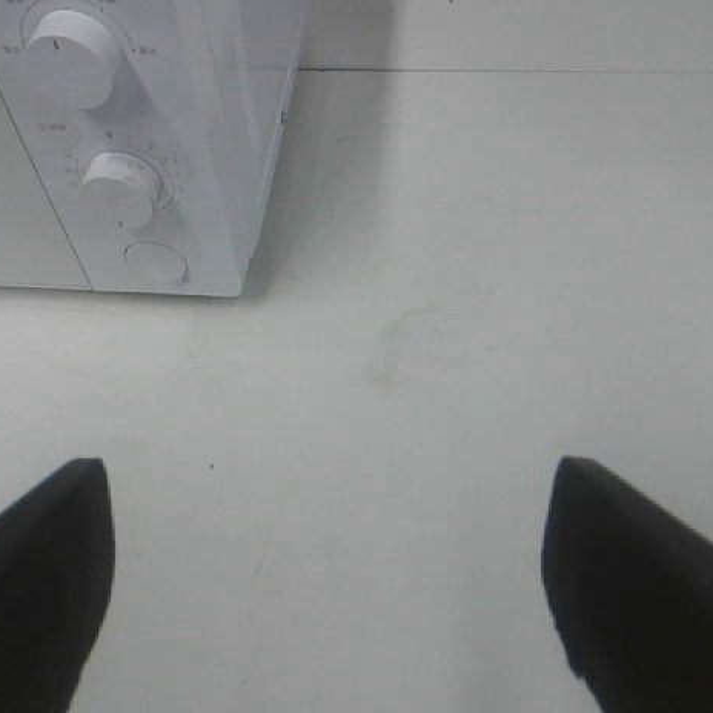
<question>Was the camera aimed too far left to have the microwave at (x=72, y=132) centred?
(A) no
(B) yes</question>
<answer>A</answer>
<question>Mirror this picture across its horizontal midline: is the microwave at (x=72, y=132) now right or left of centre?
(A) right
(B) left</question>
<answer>B</answer>
